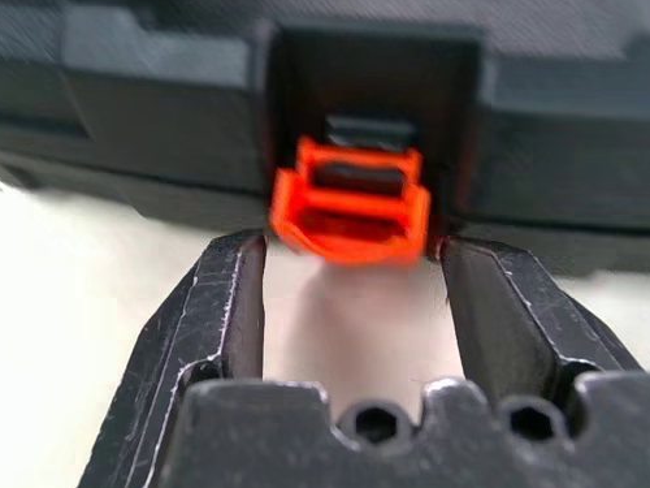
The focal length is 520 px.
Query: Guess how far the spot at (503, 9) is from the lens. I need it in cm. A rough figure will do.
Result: 8
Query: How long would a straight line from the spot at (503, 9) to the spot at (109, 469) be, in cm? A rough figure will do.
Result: 9
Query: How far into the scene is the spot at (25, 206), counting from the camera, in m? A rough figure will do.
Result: 0.14
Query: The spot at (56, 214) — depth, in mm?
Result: 140
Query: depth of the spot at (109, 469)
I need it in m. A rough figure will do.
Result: 0.06
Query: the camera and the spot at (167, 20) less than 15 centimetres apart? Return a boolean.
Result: true
